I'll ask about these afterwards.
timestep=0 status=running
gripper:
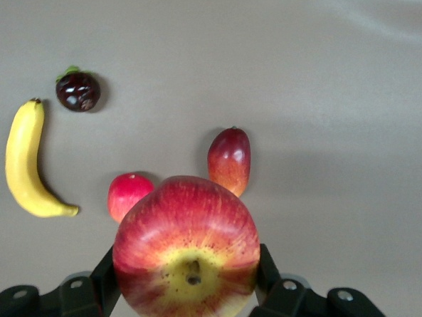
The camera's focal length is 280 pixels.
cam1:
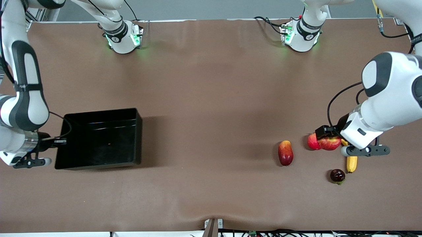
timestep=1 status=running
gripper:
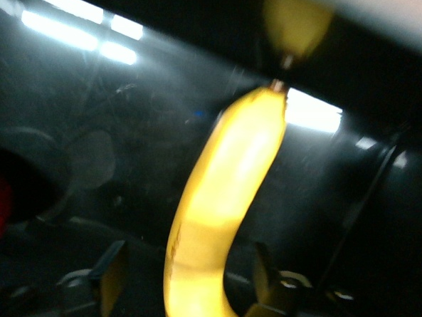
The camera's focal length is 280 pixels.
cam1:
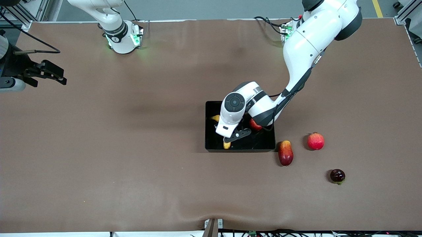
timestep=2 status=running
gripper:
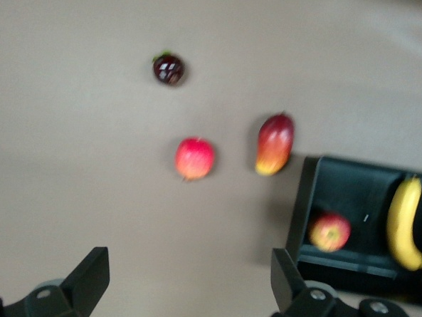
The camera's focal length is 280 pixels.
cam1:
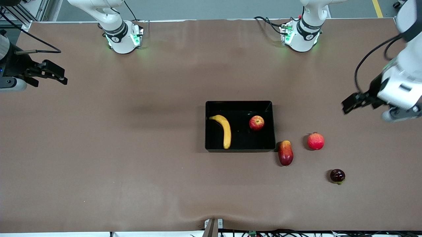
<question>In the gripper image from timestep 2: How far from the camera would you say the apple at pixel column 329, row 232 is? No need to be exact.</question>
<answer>about 51 centimetres</answer>
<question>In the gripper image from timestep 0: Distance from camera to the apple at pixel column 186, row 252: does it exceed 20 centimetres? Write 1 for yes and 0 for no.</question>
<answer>0</answer>
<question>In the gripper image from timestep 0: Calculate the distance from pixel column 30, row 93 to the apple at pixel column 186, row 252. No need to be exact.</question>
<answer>about 44 centimetres</answer>
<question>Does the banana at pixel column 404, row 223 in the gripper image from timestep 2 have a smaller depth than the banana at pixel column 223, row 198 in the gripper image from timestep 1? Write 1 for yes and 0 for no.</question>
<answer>0</answer>
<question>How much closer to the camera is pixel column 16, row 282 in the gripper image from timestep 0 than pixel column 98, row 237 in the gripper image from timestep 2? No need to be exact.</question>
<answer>13 centimetres</answer>
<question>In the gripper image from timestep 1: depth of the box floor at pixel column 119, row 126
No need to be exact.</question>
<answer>about 17 centimetres</answer>
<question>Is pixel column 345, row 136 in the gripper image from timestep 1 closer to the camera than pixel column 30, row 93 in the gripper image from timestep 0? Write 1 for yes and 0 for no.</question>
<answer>1</answer>
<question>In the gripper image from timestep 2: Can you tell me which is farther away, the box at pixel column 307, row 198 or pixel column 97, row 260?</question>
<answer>the box at pixel column 307, row 198</answer>
